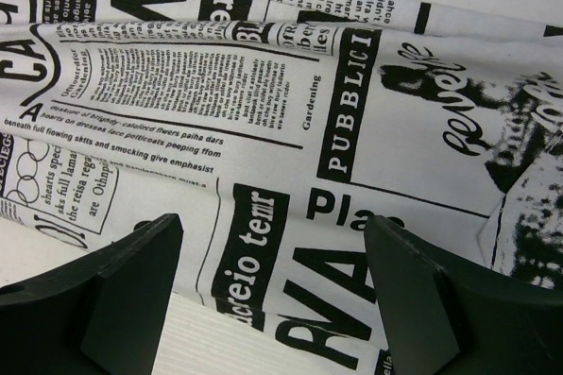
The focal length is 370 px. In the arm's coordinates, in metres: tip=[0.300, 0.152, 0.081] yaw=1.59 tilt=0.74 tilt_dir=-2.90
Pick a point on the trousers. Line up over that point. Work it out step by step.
Trousers: pixel (255, 87)
Going straight down, the gripper lands at: (295, 191)
Error right in the image ≈ -0.024 m
Error up in the image ≈ 0.059 m
Image right, in the arm's axes = (cos(yaw), sin(yaw)) = (cos(1.59), sin(1.59)) = (-0.019, 1.000)
Image up, in the arm's axes = (-sin(yaw), cos(yaw)) = (-1.000, -0.019)
Move = error right × image right + error up × image up = -0.024 × (-0.019, 1.000) + 0.059 × (-1.000, -0.019) = (-0.059, -0.025) m
New position = tip + move = (0.300, 0.152) + (-0.059, -0.025) = (0.241, 0.127) m
Length of the move = √((-0.059)² + (-0.025)²) = 0.064 m
Lined up to begin with (within 0.02 m)? 0.064 ≥ 0.02, so no
